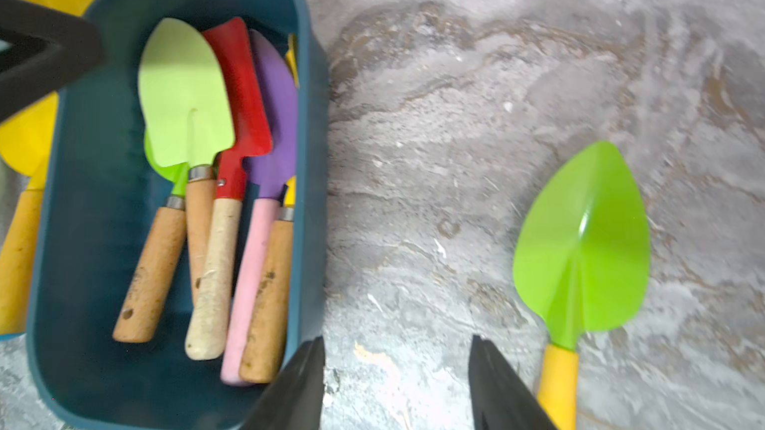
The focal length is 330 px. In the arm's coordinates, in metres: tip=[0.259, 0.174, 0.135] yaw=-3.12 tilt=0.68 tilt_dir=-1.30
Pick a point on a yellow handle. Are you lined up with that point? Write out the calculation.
Yellow handle: at (559, 389)
Where the gripper would land if it went straight down: (439, 290)
Gap right in the picture ≈ 0.065 m
Gap up in the picture ≈ -0.043 m
Picture right, in the arm's axes = (cos(yaw), sin(yaw)) = (cos(-3.12), sin(-3.12)) = (-1.000, -0.022)
Picture up, in the arm's axes = (-sin(yaw), cos(yaw)) = (0.022, -1.000)
Move = gap right · picture right + gap up · picture up = 0.065 · (-1.000, -0.022) + (-0.043) · (0.022, -1.000) = (-0.066, 0.042) m
New position = tip + move = (0.259, 0.174) + (-0.066, 0.042) = (0.193, 0.216) m
Distance to move = √((-0.066)² + 0.042²) = 0.078 m
Lined up (within 0.02 m)? 0.078 ≥ 0.02, so no
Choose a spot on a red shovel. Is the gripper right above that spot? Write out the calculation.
Red shovel: at (241, 91)
Where the gripper would land if it went straight down: (439, 290)
Gap right in the picture ≈ -0.133 m
Gap up in the picture ≈ 0.124 m
Picture right, in the arm's axes = (cos(yaw), sin(yaw)) = (cos(-3.12), sin(-3.12)) = (-1.000, -0.022)
Picture up, in the arm's axes = (-sin(yaw), cos(yaw)) = (0.022, -1.000)
Move = gap right · picture right + gap up · picture up = -0.133 · (-1.000, -0.022) + 0.124 · (0.022, -1.000) = (0.136, -0.121) m
New position = tip + move = (0.259, 0.174) + (0.136, -0.121) = (0.395, 0.053) m
Distance to move = √(0.136² + (-0.121)²) = 0.182 m
Lined up (within 0.02 m)? 0.182 ≥ 0.02, so no
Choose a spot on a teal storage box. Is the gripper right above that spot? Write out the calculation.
Teal storage box: at (75, 235)
Where the gripper would land if it went straight down: (439, 290)
Gap right in the picture ≈ -0.219 m
Gap up in the picture ≈ 0.031 m
Picture right, in the arm's axes = (cos(yaw), sin(yaw)) = (cos(-3.12), sin(-3.12)) = (-1.000, -0.022)
Picture up, in the arm's axes = (-sin(yaw), cos(yaw)) = (0.022, -1.000)
Move = gap right · picture right + gap up · picture up = -0.219 · (-1.000, -0.022) + 0.031 · (0.022, -1.000) = (0.220, -0.026) m
New position = tip + move = (0.259, 0.174) + (0.220, -0.026) = (0.479, 0.148) m
Distance to move = √(0.220² + (-0.026)²) = 0.222 m
Lined up (within 0.02 m)? 0.222 ≥ 0.02, so no
